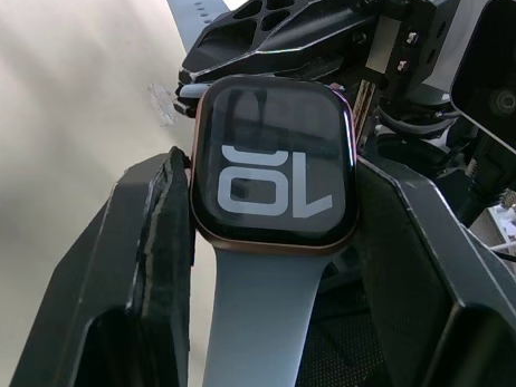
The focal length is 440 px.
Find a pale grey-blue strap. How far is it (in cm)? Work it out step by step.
Pixel: (254, 321)
Edge pixels: (211, 324), (305, 335)
Apparent size = √((305 − 211)² + (335 − 324)²) = 95 px
Actual size ≈ 2.1 cm
Distance = focal length × actual size / apparent size = 440 × 2.1 / 95 = 9.7 cm
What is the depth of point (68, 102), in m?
0.177
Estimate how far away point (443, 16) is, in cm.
13.8
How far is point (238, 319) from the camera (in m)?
0.093
